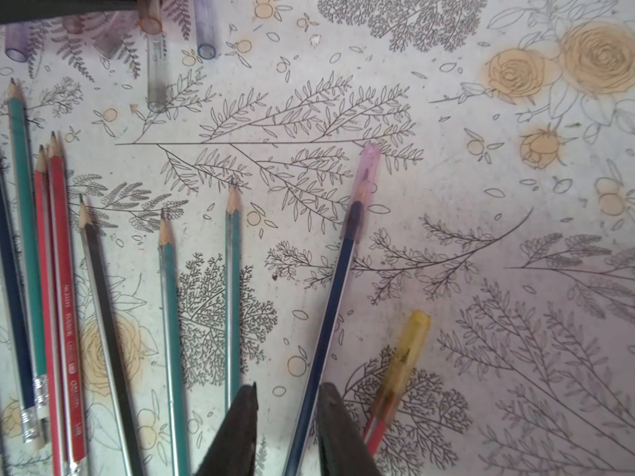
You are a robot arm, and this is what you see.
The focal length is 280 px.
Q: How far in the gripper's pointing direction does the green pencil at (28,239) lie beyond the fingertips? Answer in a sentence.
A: The along-axis distance from the fingertips to the green pencil at (28,239) works out to 75 millimeters.
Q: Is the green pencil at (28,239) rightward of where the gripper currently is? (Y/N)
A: N
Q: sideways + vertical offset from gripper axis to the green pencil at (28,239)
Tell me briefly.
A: Shift 143 millimeters to the left and 21 millimeters up.
